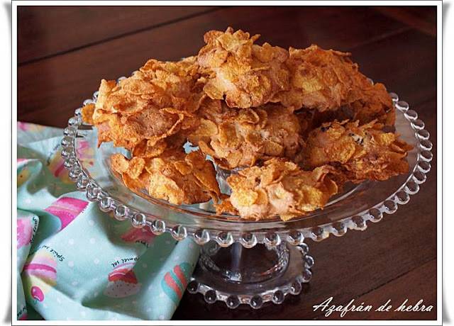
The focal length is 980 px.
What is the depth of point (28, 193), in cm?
65.9
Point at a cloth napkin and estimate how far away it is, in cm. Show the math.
Pixel: (86, 248)
Endpoints: (17, 180), (167, 319)
Size in pixels = √((167 − 17)² + (319 − 180)²) = 205 px
Real size ≈ 12.8 cm
Distance from the camera = focal length × real size / size in pixels = 980 × 12.8 / 205 = 61.2 cm
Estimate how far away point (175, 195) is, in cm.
54.1
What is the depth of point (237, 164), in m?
0.551
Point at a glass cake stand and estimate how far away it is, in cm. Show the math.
Pixel: (232, 237)
Endpoints: (79, 188), (405, 203)
Size in pixels = √((405 − 79)² + (203 − 188)²) = 326 px
Real size ≈ 19.2 cm
Distance from the camera = focal length × real size / size in pixels = 980 × 19.2 / 326 = 57.7 cm
